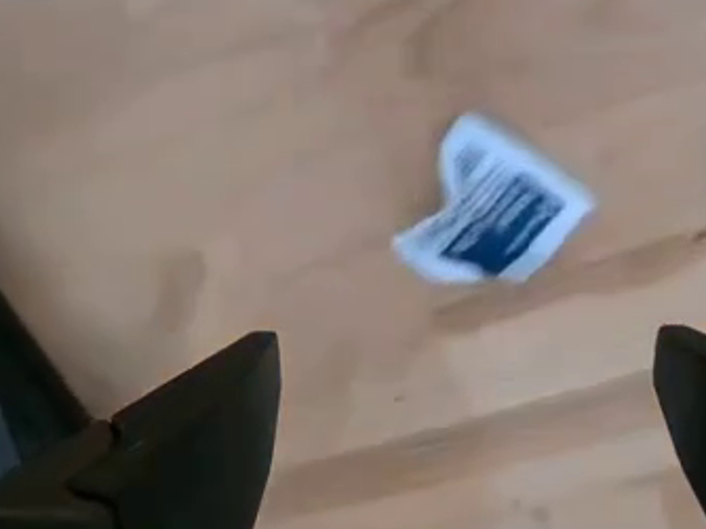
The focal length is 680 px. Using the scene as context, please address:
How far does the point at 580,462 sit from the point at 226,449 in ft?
0.62

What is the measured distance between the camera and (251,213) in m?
0.20

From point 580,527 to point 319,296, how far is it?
139 mm

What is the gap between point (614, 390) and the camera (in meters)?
0.22

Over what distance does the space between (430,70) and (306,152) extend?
0.04m

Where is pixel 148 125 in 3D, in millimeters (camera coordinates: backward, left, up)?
(-191, 56, 38)

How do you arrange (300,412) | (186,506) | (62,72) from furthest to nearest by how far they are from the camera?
(300,412) > (62,72) > (186,506)

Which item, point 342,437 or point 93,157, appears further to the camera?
point 342,437

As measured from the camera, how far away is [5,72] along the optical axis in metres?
0.19

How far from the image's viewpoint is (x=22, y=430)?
0.737ft

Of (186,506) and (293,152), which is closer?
(186,506)

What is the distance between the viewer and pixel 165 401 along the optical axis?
82 millimetres

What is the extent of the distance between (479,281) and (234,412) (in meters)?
0.13

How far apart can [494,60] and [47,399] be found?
6.92 inches

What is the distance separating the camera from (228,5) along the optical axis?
0.564 feet

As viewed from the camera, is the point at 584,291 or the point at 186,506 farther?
the point at 584,291

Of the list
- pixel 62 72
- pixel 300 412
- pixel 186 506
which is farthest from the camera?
pixel 300 412

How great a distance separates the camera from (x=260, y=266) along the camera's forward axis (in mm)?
210

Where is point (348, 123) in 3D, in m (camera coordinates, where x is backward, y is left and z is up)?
(-0.185, 0.001, 0.038)

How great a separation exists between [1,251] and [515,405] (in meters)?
0.17

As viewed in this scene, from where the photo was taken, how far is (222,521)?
85 mm

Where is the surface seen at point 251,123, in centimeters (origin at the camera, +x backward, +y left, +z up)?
(-18.7, 2.7, 3.9)

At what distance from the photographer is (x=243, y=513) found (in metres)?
0.09
